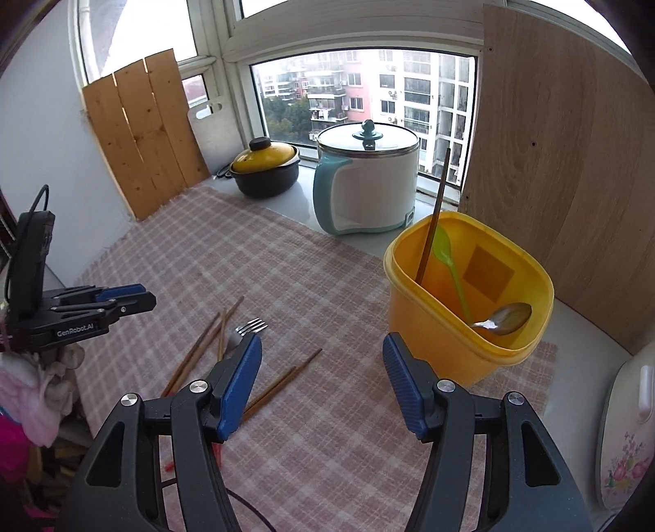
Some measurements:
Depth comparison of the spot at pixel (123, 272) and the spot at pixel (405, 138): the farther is the spot at pixel (123, 272).
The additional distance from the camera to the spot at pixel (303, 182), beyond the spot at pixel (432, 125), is 16.3 cm.
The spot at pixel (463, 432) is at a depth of 5.2 cm.
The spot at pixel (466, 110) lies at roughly 33.8 cm from the camera.
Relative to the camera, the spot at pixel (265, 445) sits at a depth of 21.7 cm.
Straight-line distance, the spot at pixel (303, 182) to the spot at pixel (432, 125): 32.5 cm.
